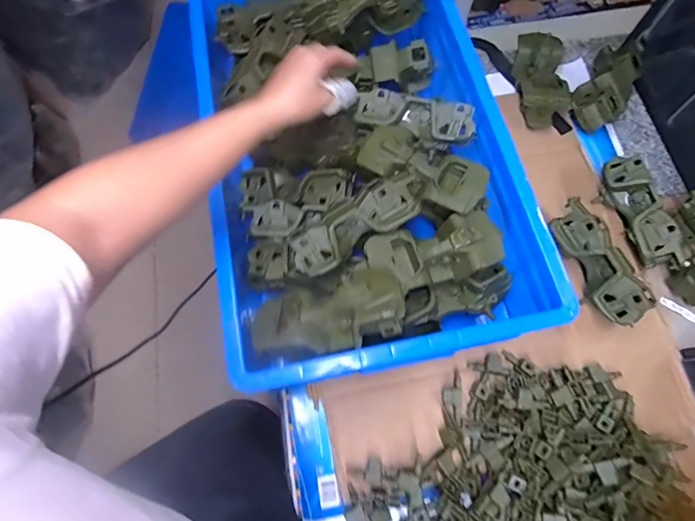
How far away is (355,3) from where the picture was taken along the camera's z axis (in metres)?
0.624

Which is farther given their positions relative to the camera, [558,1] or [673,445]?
[558,1]

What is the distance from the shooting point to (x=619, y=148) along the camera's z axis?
68.2 centimetres

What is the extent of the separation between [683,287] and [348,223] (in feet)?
1.600

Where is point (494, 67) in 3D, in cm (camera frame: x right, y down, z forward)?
(28.1, -37.0, 75.9)

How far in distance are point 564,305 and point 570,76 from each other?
0.523 m

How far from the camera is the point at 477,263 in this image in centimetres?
48.6

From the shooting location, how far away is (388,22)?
66.3 centimetres

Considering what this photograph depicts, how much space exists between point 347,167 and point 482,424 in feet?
1.315

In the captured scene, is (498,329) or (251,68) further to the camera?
(251,68)

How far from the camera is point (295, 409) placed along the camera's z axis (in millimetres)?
550

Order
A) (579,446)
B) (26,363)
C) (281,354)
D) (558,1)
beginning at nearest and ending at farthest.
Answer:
(26,363) < (281,354) < (579,446) < (558,1)

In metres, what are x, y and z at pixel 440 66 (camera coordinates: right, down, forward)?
(0.156, -0.324, 0.662)

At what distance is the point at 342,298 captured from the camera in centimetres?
42.7

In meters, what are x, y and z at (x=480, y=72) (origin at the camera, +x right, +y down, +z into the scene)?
(0.192, -0.271, 0.573)

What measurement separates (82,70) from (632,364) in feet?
6.606

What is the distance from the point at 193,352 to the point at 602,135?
4.066ft

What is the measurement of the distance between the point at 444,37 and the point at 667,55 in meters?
0.389

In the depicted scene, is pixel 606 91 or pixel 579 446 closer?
pixel 579 446

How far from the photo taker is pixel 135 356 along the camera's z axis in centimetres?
127.0

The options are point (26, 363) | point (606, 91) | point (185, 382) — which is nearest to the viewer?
point (26, 363)

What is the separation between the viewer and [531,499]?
465mm

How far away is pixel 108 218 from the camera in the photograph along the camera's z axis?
29.7cm
